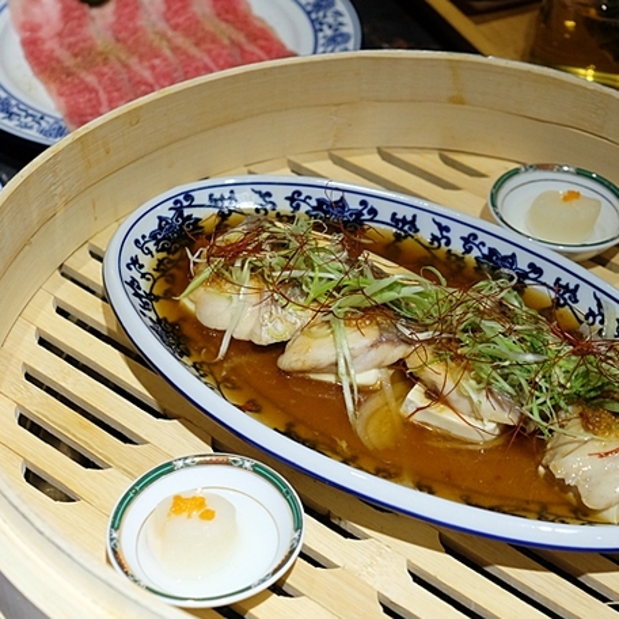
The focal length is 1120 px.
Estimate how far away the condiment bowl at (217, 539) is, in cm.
49.9
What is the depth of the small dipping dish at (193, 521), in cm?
49.9
